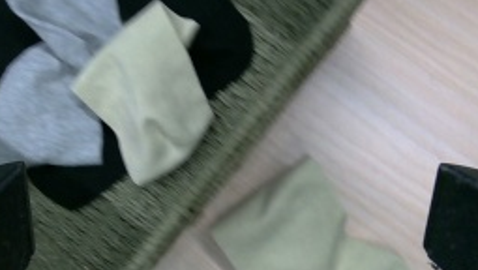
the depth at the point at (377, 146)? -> 285 mm
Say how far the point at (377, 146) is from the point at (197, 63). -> 134 mm
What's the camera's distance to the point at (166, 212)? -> 271 mm
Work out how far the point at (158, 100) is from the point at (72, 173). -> 82 mm
